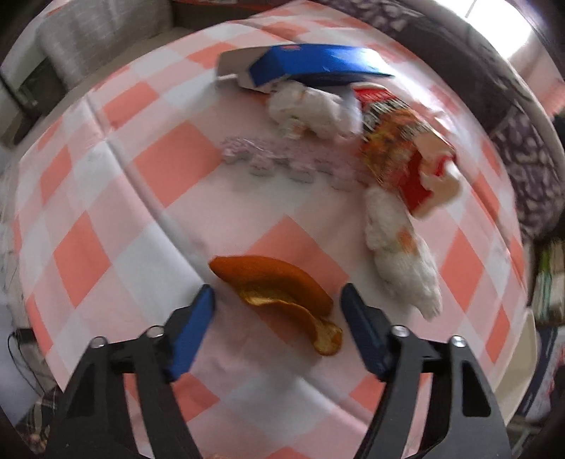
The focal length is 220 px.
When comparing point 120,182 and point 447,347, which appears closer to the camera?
point 447,347

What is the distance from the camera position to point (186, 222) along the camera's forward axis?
0.128m

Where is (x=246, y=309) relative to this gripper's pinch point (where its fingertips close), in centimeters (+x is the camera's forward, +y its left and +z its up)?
(-1.3, 1.8, -0.8)

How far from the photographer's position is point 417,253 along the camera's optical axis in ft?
0.353

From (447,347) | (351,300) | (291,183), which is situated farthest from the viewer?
(291,183)

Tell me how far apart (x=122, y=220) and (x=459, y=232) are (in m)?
0.273

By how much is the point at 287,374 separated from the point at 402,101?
190mm

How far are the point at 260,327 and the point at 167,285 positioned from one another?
61mm

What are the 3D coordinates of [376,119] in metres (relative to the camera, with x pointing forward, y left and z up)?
(0.112, -0.061, 0.071)

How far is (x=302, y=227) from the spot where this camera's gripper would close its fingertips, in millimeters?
42

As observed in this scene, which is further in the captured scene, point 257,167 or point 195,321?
point 257,167

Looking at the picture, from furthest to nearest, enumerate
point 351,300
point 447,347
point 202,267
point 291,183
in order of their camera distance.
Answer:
point 291,183 → point 202,267 → point 351,300 → point 447,347

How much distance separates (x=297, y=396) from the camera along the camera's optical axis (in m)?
0.105

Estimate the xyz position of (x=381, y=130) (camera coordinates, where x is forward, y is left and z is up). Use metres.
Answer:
(0.110, -0.062, 0.062)

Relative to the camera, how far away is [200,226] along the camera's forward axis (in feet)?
0.420

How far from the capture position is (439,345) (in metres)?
0.063

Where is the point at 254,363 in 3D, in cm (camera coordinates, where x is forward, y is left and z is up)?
(10.9, 1.4, -7.5)

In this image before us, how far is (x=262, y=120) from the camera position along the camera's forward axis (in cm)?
15.4

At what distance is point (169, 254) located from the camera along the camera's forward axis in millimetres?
121

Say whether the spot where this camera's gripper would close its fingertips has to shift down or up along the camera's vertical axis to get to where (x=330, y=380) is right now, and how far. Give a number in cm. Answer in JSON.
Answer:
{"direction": "down", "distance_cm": 5.6}

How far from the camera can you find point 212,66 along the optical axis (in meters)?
0.171

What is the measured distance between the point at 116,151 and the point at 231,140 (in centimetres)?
10.6

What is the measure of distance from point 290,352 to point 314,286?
0.144ft

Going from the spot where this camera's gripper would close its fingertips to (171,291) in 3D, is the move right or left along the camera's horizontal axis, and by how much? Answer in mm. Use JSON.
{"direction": "left", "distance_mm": 64}

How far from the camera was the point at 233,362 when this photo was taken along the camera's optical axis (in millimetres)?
108

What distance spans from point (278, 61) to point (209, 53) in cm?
13.5

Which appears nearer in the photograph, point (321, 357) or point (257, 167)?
point (321, 357)
